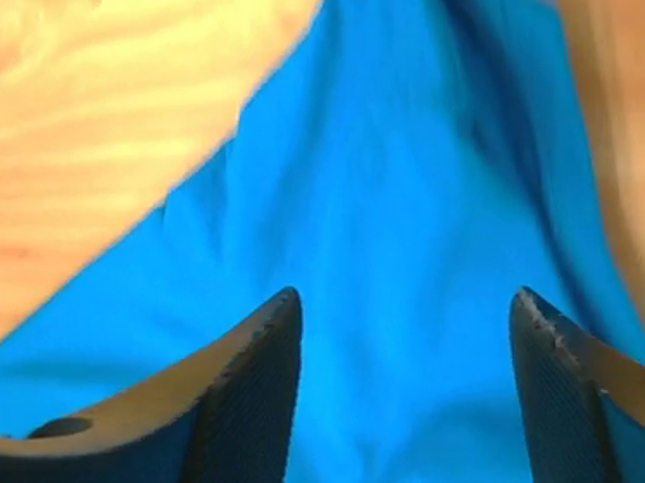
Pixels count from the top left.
If I wanted my jaws lined up with the blue cloth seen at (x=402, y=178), how far would I slide sideways? In cm, please. Use signs: + is left. -> 0.2
How far does the hand need to go straight ahead to be even with the blue cloth? In cm, please. -> 7.9
